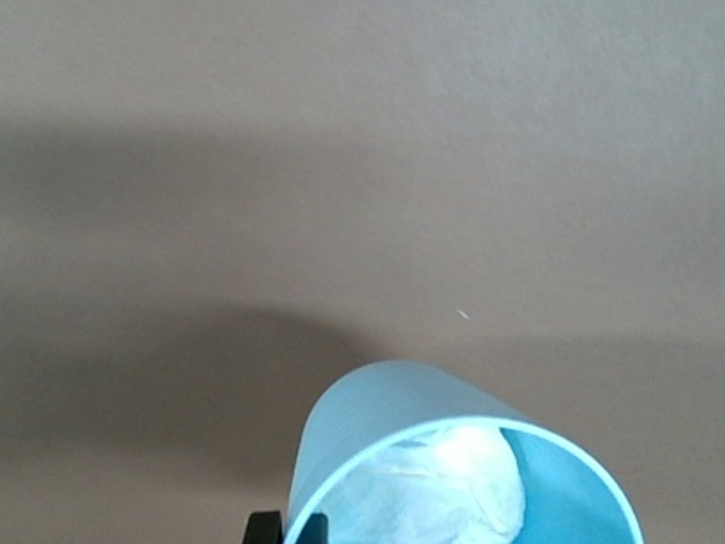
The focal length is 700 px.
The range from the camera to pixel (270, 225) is 24 centimetres.
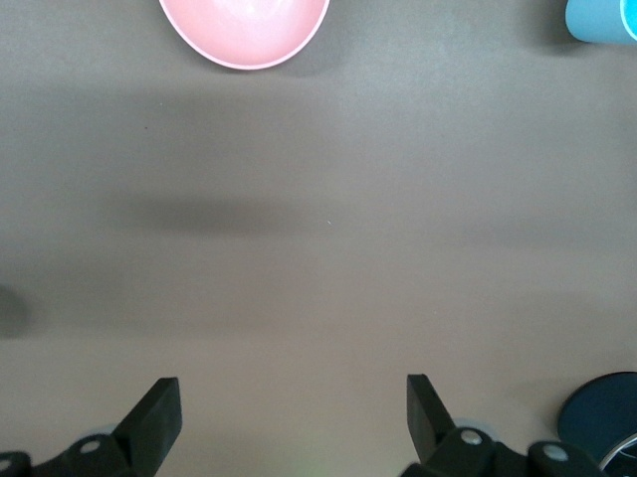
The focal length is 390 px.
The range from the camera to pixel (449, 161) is 40 centimetres.
